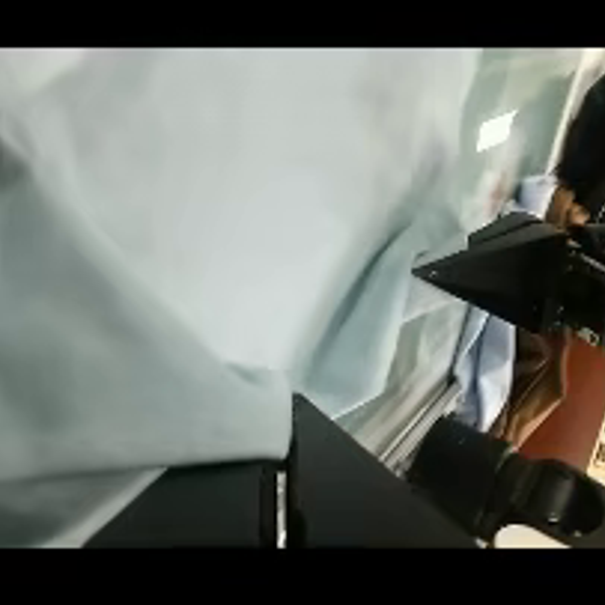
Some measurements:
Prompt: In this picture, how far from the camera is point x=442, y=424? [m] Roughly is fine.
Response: 0.65 m

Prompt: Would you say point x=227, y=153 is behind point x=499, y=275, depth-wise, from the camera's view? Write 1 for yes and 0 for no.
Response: 0

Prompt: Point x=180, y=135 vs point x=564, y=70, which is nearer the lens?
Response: Point x=180, y=135

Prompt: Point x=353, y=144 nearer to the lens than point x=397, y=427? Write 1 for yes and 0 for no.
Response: 1

